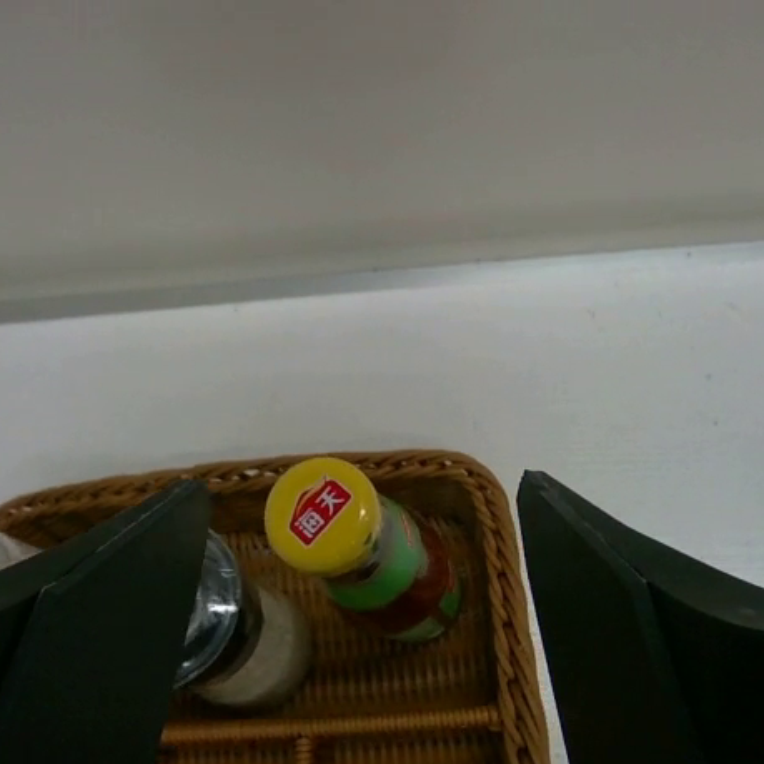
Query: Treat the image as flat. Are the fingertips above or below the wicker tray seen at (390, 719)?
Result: In the image, the fingertips are above the wicker tray seen at (390, 719).
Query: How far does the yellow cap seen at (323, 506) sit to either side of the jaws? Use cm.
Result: Roughly 1.2 cm left for the yellow cap seen at (323, 506).
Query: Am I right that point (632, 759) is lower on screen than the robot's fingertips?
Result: Yes.
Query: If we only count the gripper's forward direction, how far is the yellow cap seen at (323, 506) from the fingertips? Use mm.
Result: Close to 17 mm.
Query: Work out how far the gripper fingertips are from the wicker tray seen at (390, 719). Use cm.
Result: The wicker tray seen at (390, 719) is 17.8 cm away.
